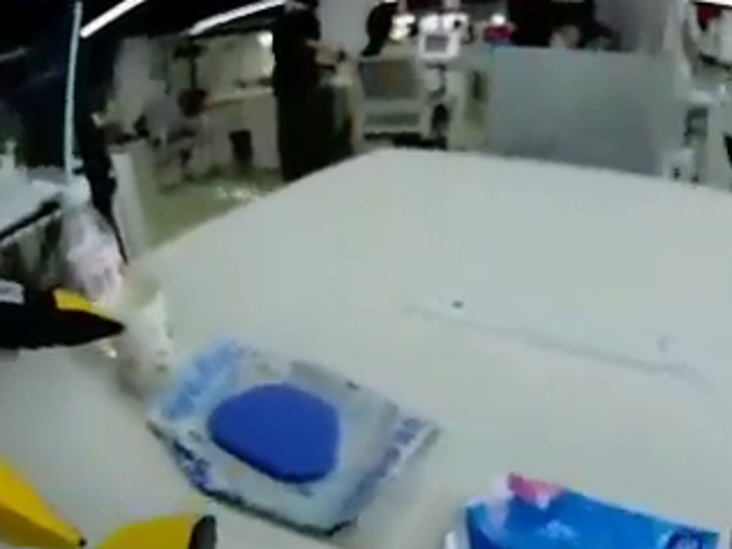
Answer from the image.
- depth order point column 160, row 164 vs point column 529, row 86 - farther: Point column 160, row 164
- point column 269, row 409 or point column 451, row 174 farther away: Point column 451, row 174
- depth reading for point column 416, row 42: 3.27 m
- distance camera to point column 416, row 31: 3.24 m
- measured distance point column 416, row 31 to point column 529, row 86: 2.48 m
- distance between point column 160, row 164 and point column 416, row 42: 2.79 m
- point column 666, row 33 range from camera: 1.87 m
